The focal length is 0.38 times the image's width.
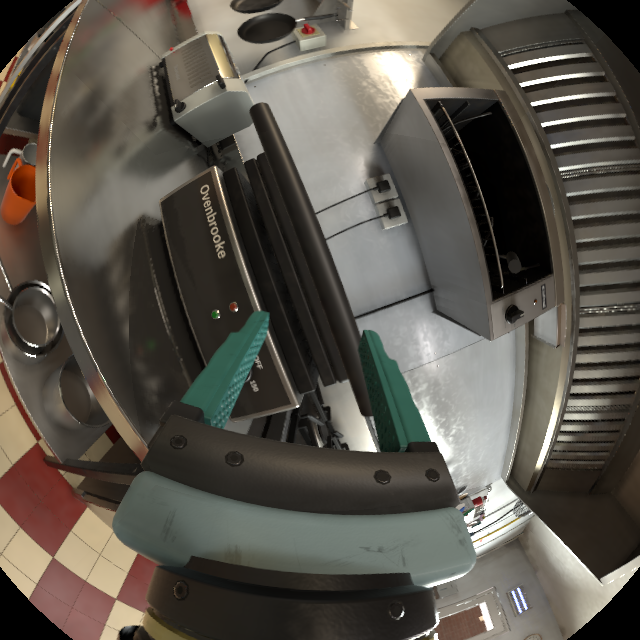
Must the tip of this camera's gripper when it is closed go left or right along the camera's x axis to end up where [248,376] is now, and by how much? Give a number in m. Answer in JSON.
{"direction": "left", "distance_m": 0.091}

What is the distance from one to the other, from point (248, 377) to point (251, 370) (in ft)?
0.04

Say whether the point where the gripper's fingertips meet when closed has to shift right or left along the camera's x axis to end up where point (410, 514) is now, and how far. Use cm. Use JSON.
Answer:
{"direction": "right", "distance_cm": 2.5}

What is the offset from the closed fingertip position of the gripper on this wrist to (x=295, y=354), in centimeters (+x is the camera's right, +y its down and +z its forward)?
(-2.9, 3.8, 15.7)

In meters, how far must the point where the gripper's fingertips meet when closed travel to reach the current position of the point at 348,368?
0.08

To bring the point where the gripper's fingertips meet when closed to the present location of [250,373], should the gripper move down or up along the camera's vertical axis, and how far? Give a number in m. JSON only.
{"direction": "down", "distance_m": 0.062}

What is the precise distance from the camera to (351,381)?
0.23 meters

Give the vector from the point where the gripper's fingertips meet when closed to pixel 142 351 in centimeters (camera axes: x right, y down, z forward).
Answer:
(-20.6, 2.9, 6.5)

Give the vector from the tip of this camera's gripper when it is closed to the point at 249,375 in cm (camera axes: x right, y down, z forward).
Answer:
(-8.9, 6.5, 13.9)

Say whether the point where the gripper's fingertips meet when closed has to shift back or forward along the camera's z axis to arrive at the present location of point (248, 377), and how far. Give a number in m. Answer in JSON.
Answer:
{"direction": "forward", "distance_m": 0.140}

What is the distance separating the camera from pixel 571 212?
44.3 cm

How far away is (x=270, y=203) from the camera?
306mm

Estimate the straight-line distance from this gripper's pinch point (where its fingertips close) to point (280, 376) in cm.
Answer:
16.8

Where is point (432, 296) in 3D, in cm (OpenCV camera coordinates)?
(40.3, -8.4, 80.7)

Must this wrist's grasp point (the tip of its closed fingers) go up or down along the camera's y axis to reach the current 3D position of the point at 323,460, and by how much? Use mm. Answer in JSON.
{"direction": "down", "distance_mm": 27}

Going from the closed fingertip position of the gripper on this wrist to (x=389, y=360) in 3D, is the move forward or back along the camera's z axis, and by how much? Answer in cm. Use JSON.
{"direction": "back", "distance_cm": 3.9}

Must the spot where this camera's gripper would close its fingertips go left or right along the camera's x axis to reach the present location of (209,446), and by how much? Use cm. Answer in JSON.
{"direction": "left", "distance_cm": 2.4}

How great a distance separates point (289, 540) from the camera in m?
0.03
